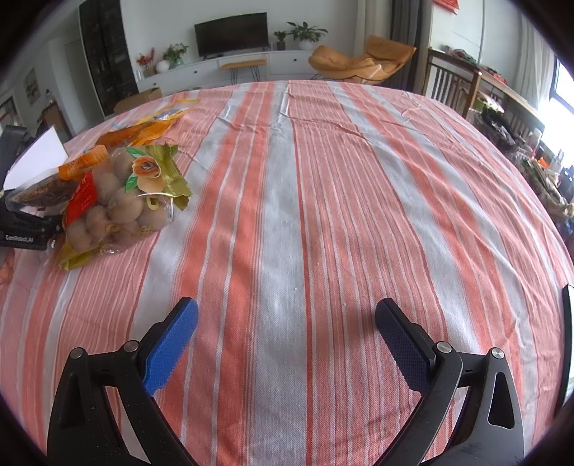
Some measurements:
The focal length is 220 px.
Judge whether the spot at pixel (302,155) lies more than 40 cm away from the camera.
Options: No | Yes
No

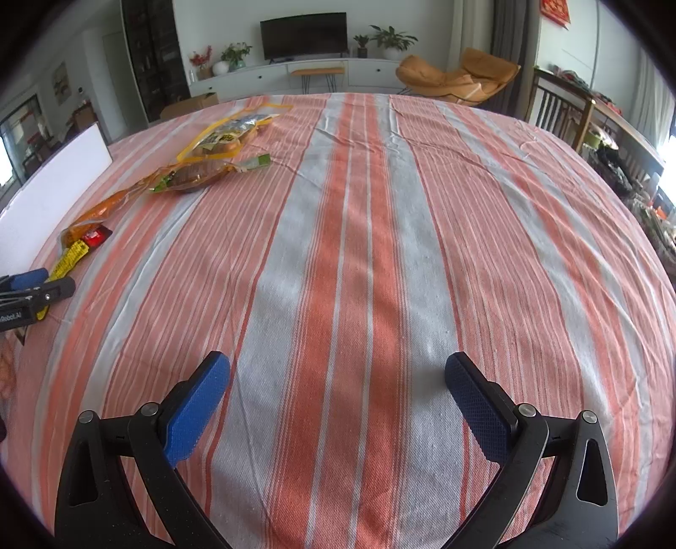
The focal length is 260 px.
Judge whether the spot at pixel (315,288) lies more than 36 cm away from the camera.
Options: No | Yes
No

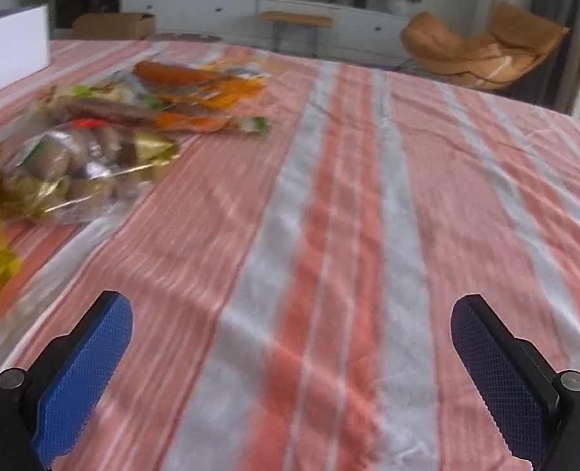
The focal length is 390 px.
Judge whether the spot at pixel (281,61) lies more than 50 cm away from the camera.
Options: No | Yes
Yes

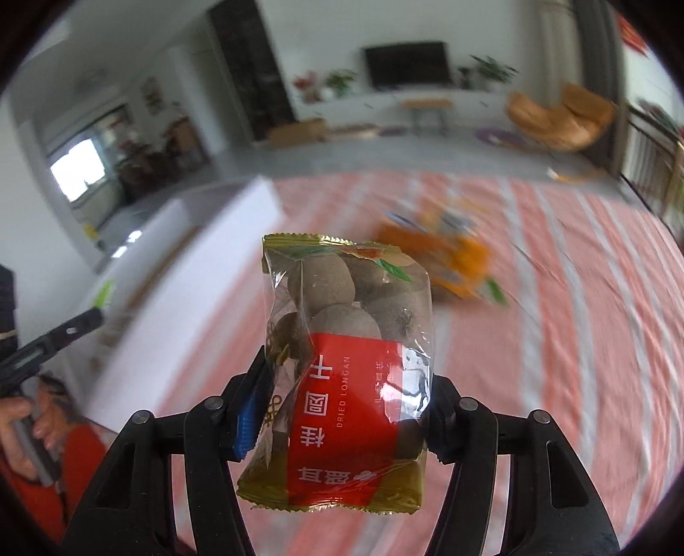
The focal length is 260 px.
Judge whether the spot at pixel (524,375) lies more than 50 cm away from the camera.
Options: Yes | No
No

